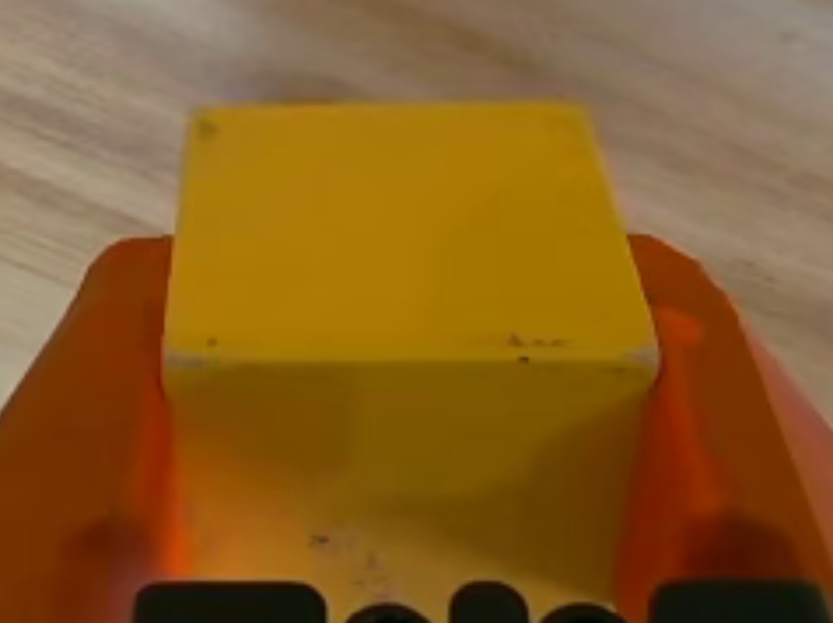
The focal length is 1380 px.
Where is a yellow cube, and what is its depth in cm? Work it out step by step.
Location: (407, 344)
Edge pixels: (165, 364), (655, 358)
Size in the image = sqrt((655 - 165)**2 + (364 - 358)**2) = 490 px
Actual size ~ 4.2 cm
Depth = focal length * actual size / size in the image = 1380 * 4.2 / 490 = 11.8 cm
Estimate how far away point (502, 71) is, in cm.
18.0
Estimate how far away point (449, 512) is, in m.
0.13
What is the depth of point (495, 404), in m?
0.12
